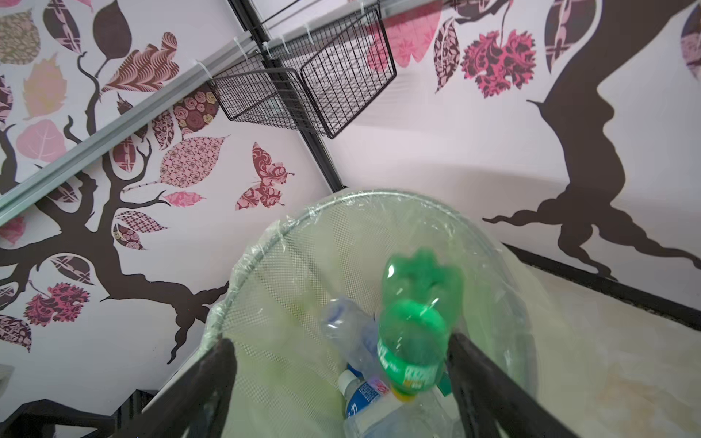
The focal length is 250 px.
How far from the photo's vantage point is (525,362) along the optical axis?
129mm

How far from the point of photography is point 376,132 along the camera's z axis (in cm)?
54.1

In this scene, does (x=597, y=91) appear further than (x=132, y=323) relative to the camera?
No

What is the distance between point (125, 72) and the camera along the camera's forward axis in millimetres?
452

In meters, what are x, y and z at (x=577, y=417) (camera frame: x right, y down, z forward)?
(0.283, 0.233, 0.293)

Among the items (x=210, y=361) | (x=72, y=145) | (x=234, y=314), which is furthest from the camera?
(x=72, y=145)

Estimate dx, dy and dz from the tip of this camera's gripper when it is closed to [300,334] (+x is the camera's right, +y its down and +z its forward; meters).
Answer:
(-0.051, 0.107, 0.232)

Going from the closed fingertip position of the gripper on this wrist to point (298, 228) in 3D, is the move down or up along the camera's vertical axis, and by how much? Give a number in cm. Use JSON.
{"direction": "up", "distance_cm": 2.7}

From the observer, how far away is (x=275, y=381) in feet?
0.89

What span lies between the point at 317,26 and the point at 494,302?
0.44 meters

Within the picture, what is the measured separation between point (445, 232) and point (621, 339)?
1.053ft

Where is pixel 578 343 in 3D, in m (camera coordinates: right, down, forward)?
(0.323, 0.172, 0.334)

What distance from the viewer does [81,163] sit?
1.396 feet

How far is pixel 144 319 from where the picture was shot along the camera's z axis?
58.2cm

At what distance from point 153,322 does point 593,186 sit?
0.88 m

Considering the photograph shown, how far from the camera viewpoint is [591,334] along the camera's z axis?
33.4 centimetres

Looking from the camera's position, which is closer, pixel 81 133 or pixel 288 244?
pixel 288 244

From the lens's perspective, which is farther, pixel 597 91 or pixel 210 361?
pixel 597 91

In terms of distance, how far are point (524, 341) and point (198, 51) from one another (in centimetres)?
66.0

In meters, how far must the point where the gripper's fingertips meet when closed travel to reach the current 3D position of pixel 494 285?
0.12

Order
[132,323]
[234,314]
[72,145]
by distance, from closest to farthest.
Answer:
[234,314] < [72,145] < [132,323]

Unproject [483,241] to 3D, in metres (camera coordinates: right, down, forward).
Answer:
(0.104, 0.023, 0.179)

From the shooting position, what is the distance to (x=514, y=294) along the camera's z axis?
0.15m

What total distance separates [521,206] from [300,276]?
0.38 metres

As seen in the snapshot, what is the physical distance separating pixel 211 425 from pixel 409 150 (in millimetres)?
500

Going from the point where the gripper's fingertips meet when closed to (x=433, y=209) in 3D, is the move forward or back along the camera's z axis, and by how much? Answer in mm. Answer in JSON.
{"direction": "forward", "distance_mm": 134}

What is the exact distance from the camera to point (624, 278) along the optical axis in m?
0.36
